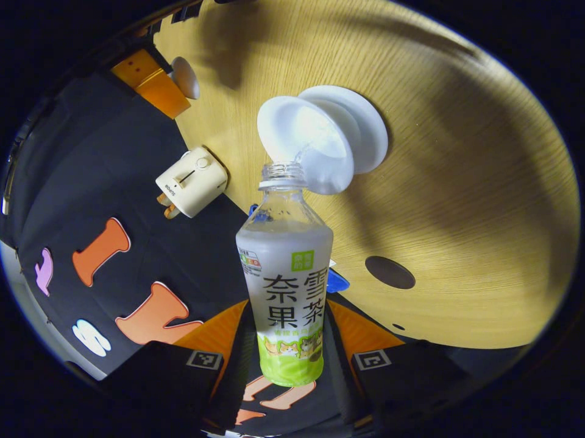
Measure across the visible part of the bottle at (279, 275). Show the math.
Physical span: about 5.0 cm
Edges: (246, 282), (328, 266)
Span in pixels = sqrt((328 - 246)^2 + (282 - 266)^2) = 84 px
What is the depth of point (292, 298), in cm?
10.4
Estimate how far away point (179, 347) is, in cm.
6.7
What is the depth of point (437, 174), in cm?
11.9
